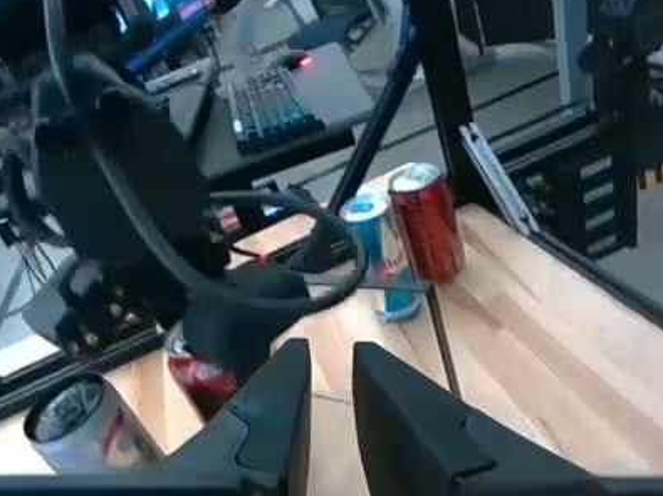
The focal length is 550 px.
A point further along the ray from the tall can near [88, 438] past the cola can near [207, 382] lies on which side of the cola can near [207, 382], left or right? right
If you rotated the image a full 360 degrees, which side of the tall can near [88, 438] would the cola can near [207, 382] be on, left or right? right
